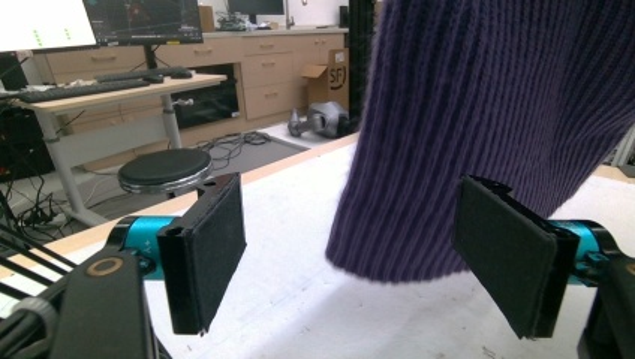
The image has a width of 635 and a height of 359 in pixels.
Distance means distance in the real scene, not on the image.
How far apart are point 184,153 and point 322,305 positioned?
116.3 cm

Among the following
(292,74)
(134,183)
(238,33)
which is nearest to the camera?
(134,183)

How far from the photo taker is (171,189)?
1.085 metres

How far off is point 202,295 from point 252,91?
3077 millimetres

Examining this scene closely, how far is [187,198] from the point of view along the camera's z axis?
46.2 cm

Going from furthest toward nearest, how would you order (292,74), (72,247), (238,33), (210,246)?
1. (292,74)
2. (238,33)
3. (72,247)
4. (210,246)

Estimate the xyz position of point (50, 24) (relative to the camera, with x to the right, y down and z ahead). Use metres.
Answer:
(-1.091, -0.630, 1.316)

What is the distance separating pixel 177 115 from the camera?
2612 millimetres

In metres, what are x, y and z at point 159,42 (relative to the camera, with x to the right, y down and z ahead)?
(-0.836, -0.722, 1.707)

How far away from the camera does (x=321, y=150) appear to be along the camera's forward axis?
2.130 ft

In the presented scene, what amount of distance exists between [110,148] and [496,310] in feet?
6.322

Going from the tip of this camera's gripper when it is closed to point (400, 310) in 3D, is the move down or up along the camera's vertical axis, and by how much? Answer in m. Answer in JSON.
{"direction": "down", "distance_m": 0.093}

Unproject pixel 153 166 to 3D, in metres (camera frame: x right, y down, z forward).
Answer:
(-0.584, -0.044, 1.151)

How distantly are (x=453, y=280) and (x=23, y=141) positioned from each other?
9.212ft

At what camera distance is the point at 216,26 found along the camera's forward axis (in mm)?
2733

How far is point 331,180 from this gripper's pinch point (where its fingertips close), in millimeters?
350

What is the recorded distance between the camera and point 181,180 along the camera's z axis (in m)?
1.095

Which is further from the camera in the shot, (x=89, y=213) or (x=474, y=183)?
(x=89, y=213)

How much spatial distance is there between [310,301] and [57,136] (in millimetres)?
1695

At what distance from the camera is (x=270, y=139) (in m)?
2.792

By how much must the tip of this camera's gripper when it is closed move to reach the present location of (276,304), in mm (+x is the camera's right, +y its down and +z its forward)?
(-42, 91, 142)

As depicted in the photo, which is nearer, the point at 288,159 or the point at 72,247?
the point at 72,247

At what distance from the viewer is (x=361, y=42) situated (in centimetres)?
137.8

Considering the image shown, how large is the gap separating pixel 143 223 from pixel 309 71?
331.3 centimetres

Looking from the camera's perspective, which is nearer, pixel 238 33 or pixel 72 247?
pixel 72 247

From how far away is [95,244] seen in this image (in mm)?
338

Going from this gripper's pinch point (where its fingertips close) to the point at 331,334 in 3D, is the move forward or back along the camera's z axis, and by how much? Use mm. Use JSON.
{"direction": "forward", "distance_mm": 116}
